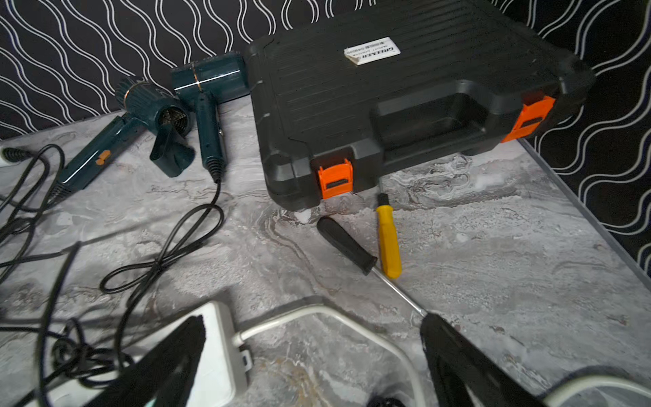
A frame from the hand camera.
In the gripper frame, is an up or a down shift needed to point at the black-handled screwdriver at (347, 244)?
Go down.
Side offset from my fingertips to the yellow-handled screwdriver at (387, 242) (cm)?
It's 7.4 cm to the right.
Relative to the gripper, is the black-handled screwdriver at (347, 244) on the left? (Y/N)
N
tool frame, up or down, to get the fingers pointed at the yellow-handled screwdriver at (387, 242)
Go down.
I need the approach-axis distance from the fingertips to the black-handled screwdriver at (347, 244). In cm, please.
About 13.4 cm.
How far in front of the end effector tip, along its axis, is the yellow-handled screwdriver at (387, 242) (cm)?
I'd say 13.3 cm.
